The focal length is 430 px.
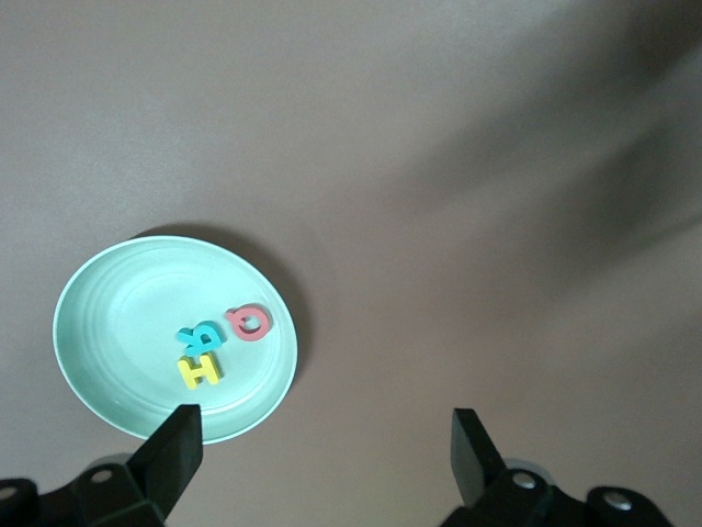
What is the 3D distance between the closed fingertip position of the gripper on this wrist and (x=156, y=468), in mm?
66

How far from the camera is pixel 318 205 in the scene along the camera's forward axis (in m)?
0.352

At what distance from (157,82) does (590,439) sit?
536mm

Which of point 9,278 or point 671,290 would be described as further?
point 671,290

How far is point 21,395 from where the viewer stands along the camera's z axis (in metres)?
0.390

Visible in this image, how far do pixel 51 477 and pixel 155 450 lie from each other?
16.73 inches

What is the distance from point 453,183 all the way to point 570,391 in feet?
0.835

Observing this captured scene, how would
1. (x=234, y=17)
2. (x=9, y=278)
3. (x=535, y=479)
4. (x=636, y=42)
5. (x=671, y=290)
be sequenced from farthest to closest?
(x=671, y=290) → (x=9, y=278) → (x=636, y=42) → (x=234, y=17) → (x=535, y=479)

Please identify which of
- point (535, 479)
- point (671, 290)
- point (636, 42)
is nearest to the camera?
point (535, 479)

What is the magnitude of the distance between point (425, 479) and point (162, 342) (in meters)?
0.307

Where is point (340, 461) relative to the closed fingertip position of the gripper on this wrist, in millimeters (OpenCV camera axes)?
(-4, 139, 278)

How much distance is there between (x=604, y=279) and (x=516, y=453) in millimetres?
208

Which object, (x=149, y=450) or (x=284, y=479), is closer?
(x=149, y=450)

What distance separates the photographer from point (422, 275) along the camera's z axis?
37.9cm

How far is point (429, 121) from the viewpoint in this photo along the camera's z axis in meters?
0.336

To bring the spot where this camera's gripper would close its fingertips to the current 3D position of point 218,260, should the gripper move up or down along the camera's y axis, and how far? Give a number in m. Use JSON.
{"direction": "up", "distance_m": 0.068}

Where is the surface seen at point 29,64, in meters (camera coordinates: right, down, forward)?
(-0.234, -0.146, 0.303)

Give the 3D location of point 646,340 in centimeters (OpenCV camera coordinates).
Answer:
(29.2, 7.3, 42.1)

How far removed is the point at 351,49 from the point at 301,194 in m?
0.115

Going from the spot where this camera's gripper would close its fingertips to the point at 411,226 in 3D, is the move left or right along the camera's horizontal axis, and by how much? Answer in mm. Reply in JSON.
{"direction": "right", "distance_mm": 59}

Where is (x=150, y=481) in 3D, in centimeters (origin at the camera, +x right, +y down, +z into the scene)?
(-5.5, 5.8, 11.4)

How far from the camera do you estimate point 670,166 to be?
0.363m

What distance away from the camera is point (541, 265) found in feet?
1.262

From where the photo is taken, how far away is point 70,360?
358 mm

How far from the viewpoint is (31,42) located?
0.981 ft

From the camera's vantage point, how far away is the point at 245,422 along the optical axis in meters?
0.390
